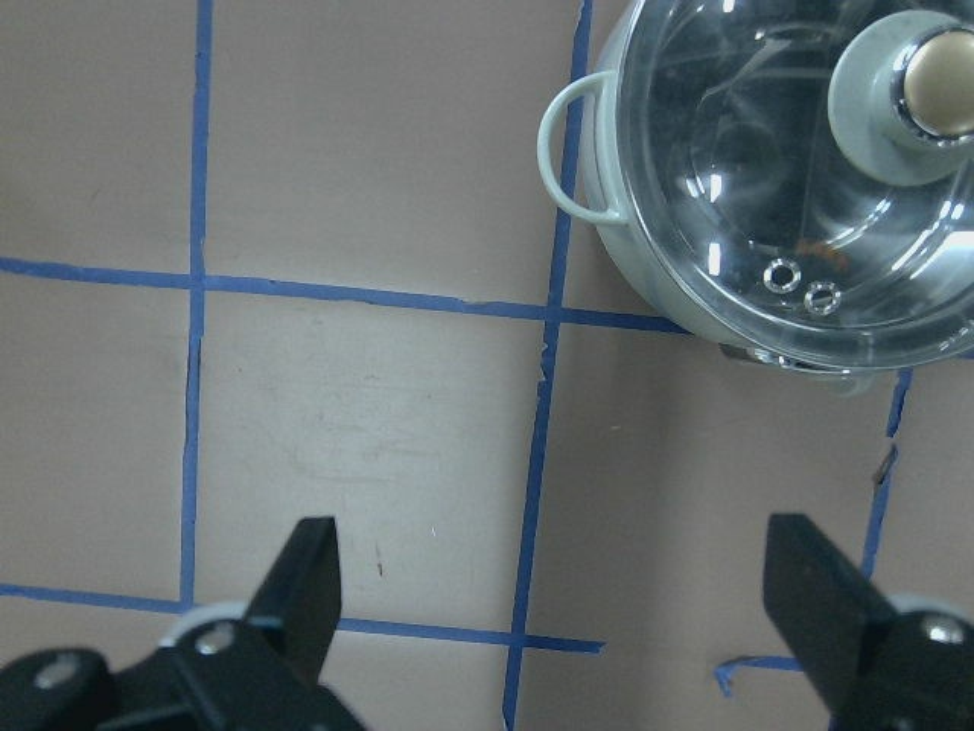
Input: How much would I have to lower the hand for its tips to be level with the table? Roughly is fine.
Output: 32 cm
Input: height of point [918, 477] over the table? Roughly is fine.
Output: 0 cm
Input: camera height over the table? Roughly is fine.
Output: 47 cm
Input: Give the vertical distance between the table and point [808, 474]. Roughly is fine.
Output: 0 cm
